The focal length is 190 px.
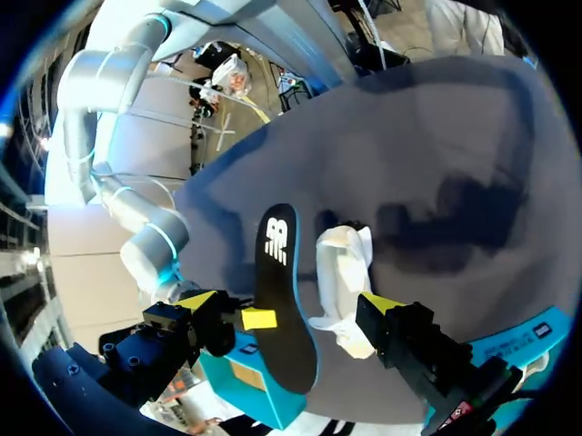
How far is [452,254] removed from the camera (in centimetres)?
26.0

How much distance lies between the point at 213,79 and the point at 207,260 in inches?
87.99

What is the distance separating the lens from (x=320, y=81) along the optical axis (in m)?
0.663

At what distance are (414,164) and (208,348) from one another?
1.553 feet

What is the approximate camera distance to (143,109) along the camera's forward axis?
149.5 cm

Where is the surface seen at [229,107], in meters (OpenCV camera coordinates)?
(-0.699, -1.346, 1.884)

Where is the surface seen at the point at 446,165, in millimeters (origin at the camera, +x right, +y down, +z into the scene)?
(299, -108, 262)

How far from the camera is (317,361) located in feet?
0.579

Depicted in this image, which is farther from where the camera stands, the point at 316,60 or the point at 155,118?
the point at 155,118

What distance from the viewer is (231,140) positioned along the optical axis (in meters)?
1.822

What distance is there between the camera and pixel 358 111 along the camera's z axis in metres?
0.360

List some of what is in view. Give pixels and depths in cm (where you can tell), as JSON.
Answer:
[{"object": "insole", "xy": [277, 263], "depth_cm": 22.0}, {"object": "shoe", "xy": [345, 277]}]

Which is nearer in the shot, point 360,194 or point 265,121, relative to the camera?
point 360,194

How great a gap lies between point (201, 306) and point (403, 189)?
0.369 m

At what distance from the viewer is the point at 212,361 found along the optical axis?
0.576m

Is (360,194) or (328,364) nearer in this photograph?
(360,194)

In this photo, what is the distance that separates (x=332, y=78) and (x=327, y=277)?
0.786 meters

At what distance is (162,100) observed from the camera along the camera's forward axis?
1713 mm
